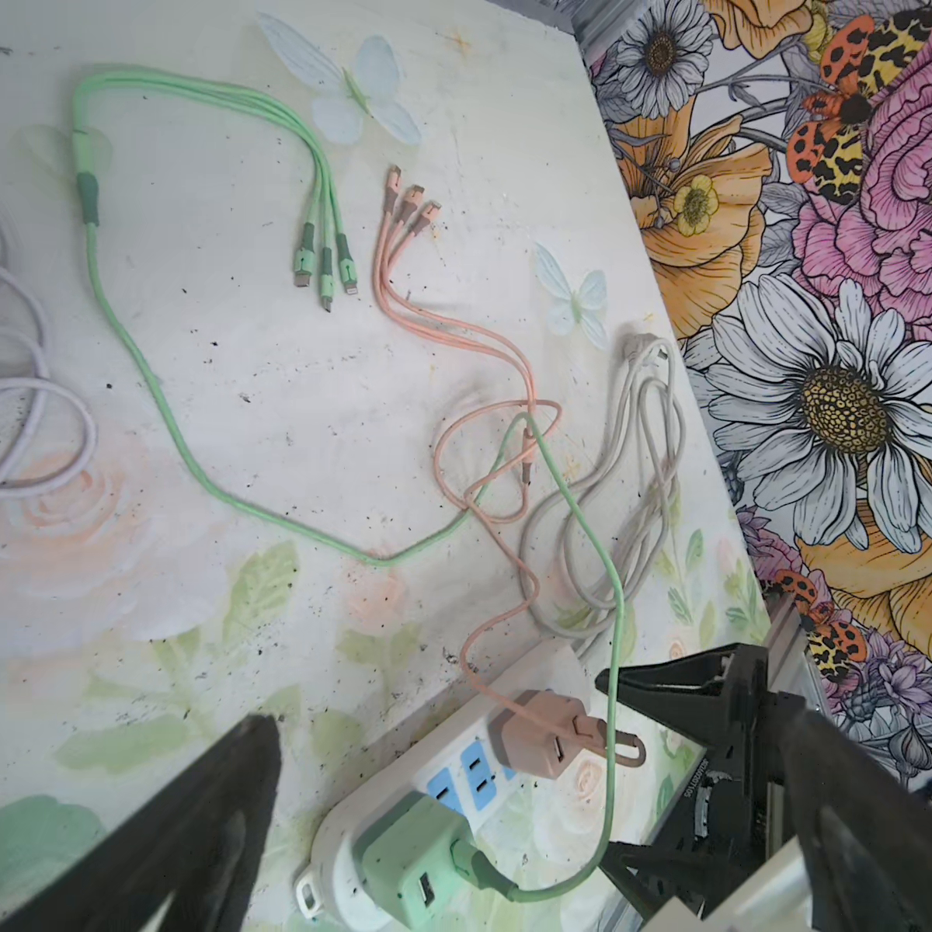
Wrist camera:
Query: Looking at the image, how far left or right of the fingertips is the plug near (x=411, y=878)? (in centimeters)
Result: 5.4 to the left
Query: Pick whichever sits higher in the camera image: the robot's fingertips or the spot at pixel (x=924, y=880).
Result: the robot's fingertips
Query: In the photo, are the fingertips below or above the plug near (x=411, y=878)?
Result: above
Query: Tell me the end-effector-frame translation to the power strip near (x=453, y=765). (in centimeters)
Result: 4.8 to the left, 19.4 down and 12.7 forward
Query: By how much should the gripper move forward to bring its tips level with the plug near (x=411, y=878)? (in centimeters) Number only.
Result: 5.9
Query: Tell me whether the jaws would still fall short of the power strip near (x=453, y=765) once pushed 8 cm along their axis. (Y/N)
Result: Y
